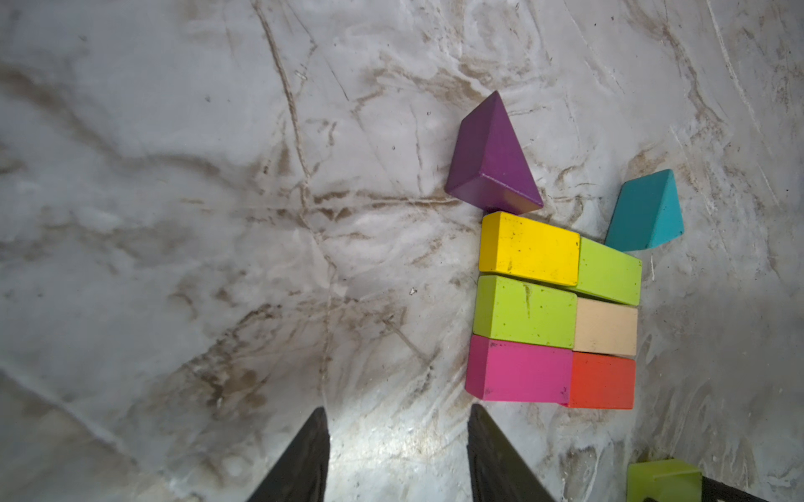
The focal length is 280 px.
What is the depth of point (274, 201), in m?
0.120
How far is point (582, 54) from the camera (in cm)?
20.0
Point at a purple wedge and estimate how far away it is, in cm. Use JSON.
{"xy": [490, 156], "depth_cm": 12.7}
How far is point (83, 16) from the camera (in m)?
0.100
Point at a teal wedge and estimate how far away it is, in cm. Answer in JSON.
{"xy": [649, 213], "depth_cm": 18.1}
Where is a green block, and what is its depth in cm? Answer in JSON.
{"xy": [552, 312], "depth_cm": 15.7}
